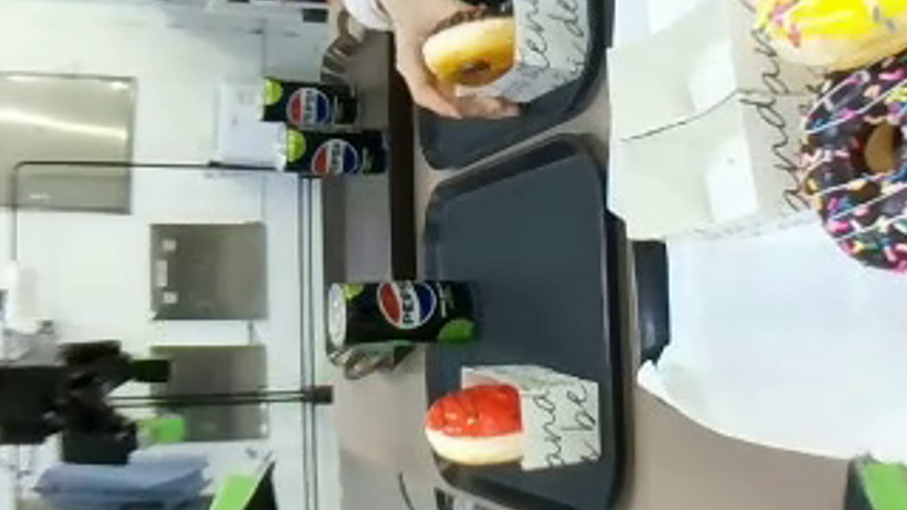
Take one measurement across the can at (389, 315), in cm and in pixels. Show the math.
True size ≈ 10.5 cm
Opposite edges: (331, 319), (472, 310)
Apparent size = √((472 − 331)² + (319 − 310)²) = 141 px
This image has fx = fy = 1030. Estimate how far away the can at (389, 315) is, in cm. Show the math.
Distance = focal length × true size ÷ apparent size = 1030 × 10.5 ÷ 141 = 76.7 cm
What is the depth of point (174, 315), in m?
3.689
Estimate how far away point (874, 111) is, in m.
0.355
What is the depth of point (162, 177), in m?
3.779
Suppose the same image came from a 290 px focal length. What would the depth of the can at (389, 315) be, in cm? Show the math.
Distance = focal length × true size ÷ apparent size = 290 × 10.5 ÷ 141 = 21.6 cm
